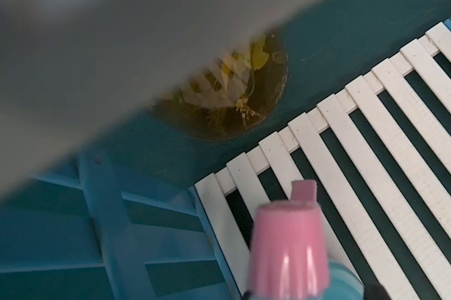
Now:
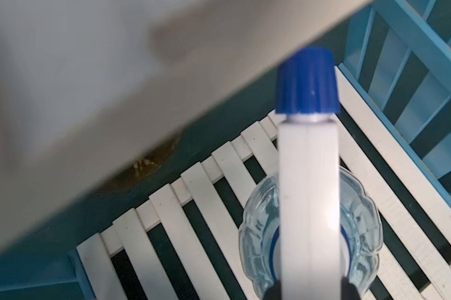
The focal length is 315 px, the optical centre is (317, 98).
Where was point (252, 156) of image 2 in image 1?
[357, 109]
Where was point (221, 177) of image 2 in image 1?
[327, 127]
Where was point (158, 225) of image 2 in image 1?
[268, 169]
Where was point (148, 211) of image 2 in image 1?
[258, 156]
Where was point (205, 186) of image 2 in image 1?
[311, 135]
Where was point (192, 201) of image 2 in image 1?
[299, 149]
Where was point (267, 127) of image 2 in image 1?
[372, 81]
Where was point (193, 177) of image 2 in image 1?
[300, 126]
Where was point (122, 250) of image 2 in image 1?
[235, 190]
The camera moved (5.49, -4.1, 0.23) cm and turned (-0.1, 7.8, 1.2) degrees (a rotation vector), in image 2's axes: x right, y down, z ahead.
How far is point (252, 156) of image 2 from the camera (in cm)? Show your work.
Same point in image 1: (357, 109)
Lens distortion: small
Without the rotation = (357, 109) rotated by (0.1, -7.8, -1.2) degrees = (314, 108)
Disparity in x = 314 - 252 = 62 px
Pixels from centre = 314 - 317 = -3 px
Depth = (focal length * move right - pixels from centre * move ahead) / disparity = (315 * 5.49 - (-3) * 0.23) / 62 = (1729.35 - (-0.69)) / 62 = 1730.04 / 62 = 27.9 cm
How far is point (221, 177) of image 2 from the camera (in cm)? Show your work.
Same point in image 1: (327, 127)
Lens distortion: small, but non-square pixels can throw off triangulation
Depth by eye: about 27.9 cm
